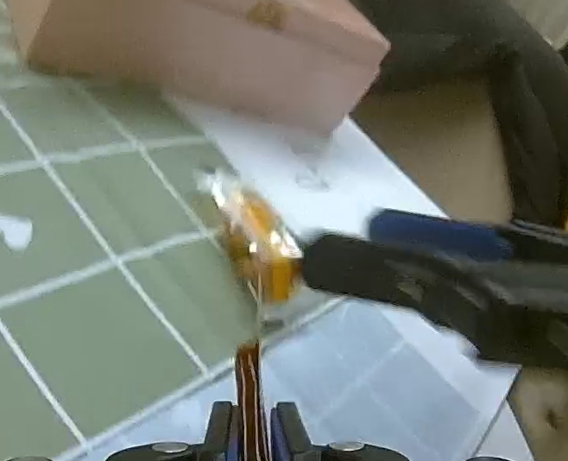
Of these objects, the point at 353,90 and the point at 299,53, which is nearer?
the point at 299,53

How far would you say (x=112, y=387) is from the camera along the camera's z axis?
0.555ft

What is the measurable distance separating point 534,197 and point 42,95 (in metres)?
0.511

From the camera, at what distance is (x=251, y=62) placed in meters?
0.320

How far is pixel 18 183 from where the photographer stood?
20.3 centimetres

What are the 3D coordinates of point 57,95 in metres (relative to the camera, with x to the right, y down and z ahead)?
(-0.093, -0.057, 0.253)

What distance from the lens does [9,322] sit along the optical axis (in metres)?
0.164

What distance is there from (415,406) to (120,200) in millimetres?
136

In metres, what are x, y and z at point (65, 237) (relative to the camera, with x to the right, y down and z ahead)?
(-0.070, 0.002, 0.198)

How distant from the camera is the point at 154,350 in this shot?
0.615 ft

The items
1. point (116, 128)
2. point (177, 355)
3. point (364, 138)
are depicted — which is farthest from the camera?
point (364, 138)

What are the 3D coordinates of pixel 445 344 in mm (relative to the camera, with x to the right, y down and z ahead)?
(74, 51, 286)

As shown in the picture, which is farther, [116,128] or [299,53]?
[299,53]

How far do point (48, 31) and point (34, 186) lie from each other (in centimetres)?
8.6

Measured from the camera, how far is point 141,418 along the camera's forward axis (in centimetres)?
16.7

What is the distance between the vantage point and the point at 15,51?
0.259m

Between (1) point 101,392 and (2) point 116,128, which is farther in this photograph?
(2) point 116,128

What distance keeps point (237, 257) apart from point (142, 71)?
0.113 m

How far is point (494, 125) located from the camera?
651 mm

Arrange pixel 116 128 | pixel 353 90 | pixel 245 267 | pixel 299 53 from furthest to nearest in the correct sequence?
pixel 353 90 → pixel 299 53 → pixel 116 128 → pixel 245 267

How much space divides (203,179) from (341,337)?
8.7cm

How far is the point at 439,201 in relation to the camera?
67.8 centimetres

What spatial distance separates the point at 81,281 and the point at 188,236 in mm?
54
